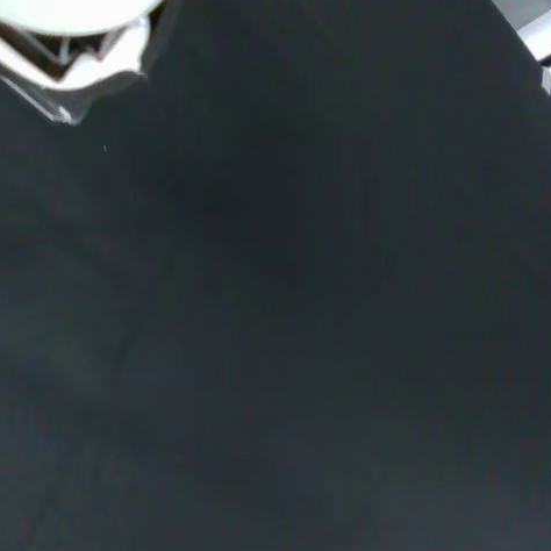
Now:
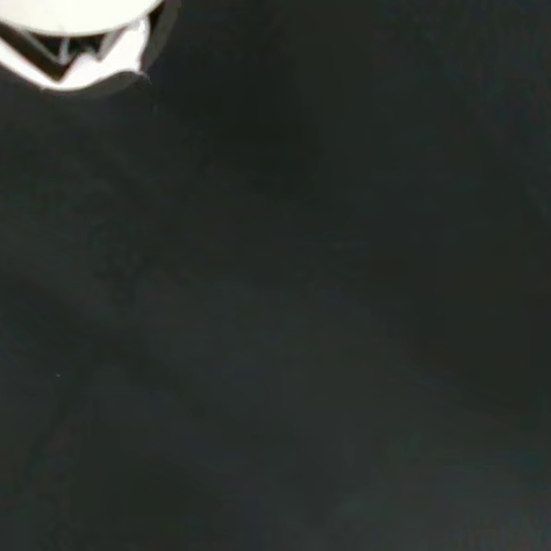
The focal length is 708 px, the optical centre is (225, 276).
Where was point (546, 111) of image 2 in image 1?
[516, 155]
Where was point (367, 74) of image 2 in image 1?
[333, 141]
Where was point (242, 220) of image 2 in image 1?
[221, 288]
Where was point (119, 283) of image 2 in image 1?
[106, 358]
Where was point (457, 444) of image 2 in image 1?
[453, 487]
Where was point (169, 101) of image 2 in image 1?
[144, 186]
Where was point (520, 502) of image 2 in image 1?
[523, 540]
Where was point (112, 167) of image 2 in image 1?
[94, 252]
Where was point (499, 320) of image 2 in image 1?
[485, 360]
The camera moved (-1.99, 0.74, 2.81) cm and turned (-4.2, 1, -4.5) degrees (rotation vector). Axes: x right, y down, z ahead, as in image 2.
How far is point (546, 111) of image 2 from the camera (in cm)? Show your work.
Same point in image 1: (516, 155)
Lens distortion: small
Corrected for the turn = (516, 155) rotated by (4.2, -1, 4.5) degrees = (516, 125)
Shift in x = 516 - 546 = -30 px
Pixels from centre = 516 - 225 = 291 px
Depth = (focal length * move right - pixels from centre * move ahead) / shift = (708 * (-1.99) - 291 * 2.81) / (-30) = (-1408.92 - 817.71) / (-30) = -2226.63 / (-30) = 74.2 cm
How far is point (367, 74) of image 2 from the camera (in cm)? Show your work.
Same point in image 1: (333, 141)
Lens distortion: small
Corrected for the turn = (333, 141) rotated by (4.2, -1, 4.5) degrees = (335, 95)
Shift in x = 335 - 367 = -32 px
Pixels from centre = 335 - 225 = 110 px
Depth = (focal length * move right - pixels from centre * move ahead) / shift = (708 * (-1.99) - 110 * 2.81) / (-32) = (-1408.92 - 309.1) / (-32) = -1718.02 / (-32) = 53.7 cm
